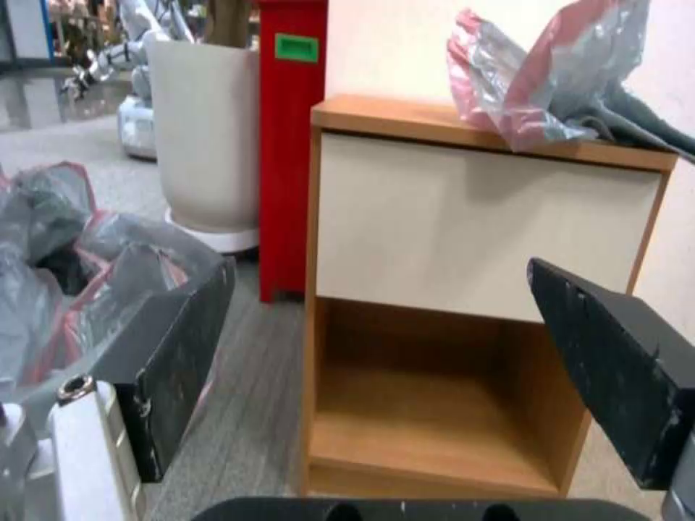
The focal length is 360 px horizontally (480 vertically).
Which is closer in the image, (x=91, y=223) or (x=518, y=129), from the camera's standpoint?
(x=518, y=129)

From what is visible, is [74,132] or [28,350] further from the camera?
[74,132]

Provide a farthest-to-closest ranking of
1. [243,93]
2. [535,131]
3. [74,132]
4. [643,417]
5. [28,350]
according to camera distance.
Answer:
[74,132] → [243,93] → [28,350] → [535,131] → [643,417]

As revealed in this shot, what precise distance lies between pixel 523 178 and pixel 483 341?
1.522 feet

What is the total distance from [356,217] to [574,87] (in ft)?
0.753

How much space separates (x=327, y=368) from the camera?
0.671 meters

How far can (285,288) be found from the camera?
955 millimetres

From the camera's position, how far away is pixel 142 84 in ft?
6.647

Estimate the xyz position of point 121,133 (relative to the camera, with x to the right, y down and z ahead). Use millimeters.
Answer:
(-1286, -548, 2010)

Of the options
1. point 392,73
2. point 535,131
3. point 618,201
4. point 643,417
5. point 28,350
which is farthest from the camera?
point 392,73

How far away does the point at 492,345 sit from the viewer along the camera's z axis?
770mm

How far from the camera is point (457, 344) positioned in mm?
776

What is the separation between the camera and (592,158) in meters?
0.358

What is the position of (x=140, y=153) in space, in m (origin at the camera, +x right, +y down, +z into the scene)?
(-1.181, -0.464, 2.009)

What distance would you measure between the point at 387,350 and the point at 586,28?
0.532 meters

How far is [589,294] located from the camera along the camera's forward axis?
0.301ft

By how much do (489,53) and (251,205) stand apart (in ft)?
2.616

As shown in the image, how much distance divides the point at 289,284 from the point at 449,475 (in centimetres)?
56.6

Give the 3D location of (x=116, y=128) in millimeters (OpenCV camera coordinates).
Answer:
(-1696, -733, 2584)

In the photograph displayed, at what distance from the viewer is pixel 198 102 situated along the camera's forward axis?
90.6cm

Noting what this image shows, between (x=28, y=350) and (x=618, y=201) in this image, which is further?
(x=28, y=350)

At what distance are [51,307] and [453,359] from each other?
743mm

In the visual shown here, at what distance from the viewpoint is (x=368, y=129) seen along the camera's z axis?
0.359 meters
